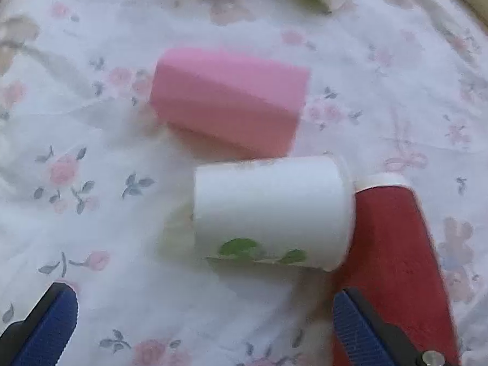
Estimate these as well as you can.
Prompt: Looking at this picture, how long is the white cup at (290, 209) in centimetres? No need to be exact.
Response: Approx. 8cm.

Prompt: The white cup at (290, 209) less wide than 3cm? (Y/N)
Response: N.

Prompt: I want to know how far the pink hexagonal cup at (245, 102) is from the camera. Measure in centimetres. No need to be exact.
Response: Approx. 19cm.

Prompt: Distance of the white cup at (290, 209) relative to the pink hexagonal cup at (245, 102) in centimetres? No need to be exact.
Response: Approx. 7cm.

